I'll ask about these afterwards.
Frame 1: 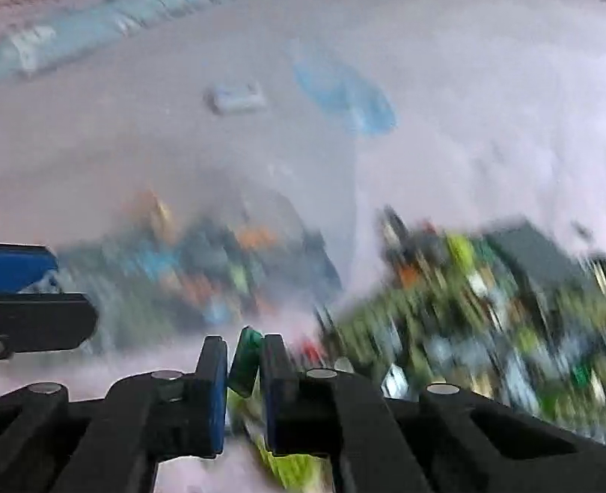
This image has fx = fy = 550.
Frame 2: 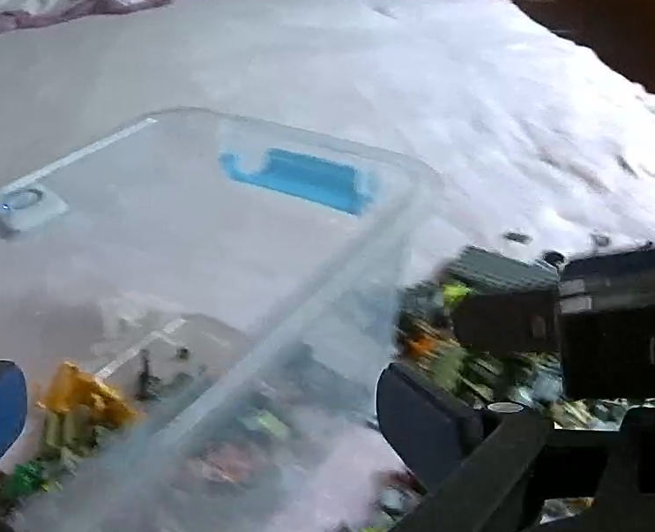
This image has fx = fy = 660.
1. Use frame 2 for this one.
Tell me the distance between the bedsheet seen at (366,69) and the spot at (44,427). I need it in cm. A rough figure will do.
71 cm
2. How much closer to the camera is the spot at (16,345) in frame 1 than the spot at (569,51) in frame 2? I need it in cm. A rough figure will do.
88 cm
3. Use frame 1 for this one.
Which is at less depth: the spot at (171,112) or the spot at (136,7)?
The spot at (171,112)
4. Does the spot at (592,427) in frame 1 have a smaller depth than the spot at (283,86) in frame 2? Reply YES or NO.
YES
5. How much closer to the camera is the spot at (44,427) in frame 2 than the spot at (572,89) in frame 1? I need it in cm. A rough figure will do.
34 cm
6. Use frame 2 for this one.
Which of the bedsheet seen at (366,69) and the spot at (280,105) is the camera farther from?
The bedsheet seen at (366,69)
